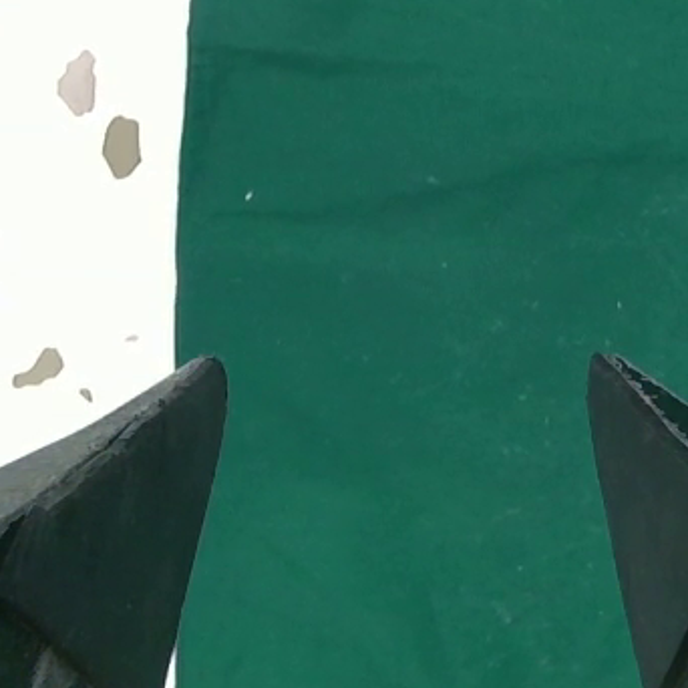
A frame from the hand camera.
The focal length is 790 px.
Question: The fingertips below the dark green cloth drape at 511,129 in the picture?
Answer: yes

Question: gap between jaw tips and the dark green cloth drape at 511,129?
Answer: around 137 mm

